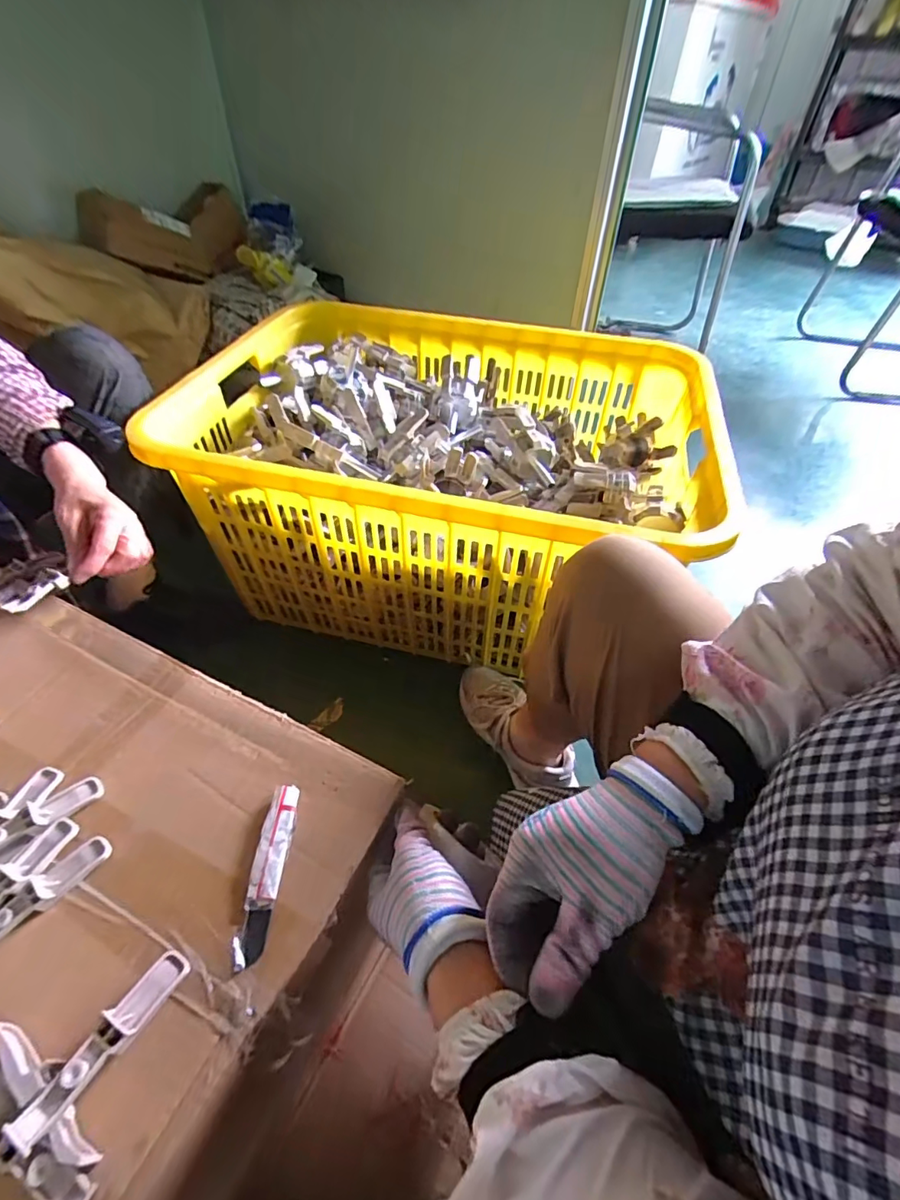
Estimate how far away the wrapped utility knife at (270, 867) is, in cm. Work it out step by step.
Edges: (289, 785), (240, 973)
Real span across the view ≈ 14.4 cm
Apparent span = √((289 − 240)² + (973 − 785)²) = 194 px
Focal length ≈ 510 px
Depth = focal length × real span / apparent span = 510 × 14.4 / 194 = 37.9 cm
